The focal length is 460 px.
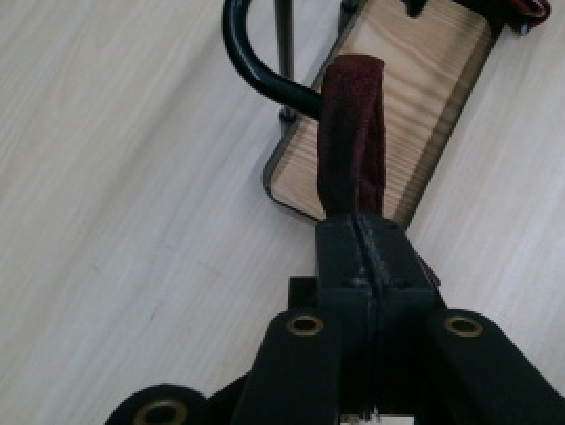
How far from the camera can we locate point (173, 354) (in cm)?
30.6

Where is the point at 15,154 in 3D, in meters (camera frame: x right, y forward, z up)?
(-0.193, 0.345, 0.042)

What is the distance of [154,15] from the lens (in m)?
0.360

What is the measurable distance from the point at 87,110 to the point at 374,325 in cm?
32.4

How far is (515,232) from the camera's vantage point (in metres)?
0.304

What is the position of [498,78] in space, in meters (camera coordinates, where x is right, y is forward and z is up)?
(0.160, 0.328, 0.099)

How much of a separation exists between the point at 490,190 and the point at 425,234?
2.24 inches

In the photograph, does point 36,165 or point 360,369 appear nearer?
point 360,369

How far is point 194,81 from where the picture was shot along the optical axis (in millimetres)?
346

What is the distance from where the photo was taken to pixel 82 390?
0.307m

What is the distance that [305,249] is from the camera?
314mm

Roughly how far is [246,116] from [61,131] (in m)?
0.136

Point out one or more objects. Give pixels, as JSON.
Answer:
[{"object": "maroon strap", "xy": [353, 137]}]

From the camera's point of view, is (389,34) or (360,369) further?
(389,34)

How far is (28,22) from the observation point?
367 millimetres

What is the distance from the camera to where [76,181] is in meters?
0.337

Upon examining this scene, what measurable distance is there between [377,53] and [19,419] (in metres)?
0.347

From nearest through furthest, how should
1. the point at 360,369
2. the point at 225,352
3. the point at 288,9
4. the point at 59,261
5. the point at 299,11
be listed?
the point at 360,369 < the point at 288,9 < the point at 225,352 < the point at 59,261 < the point at 299,11
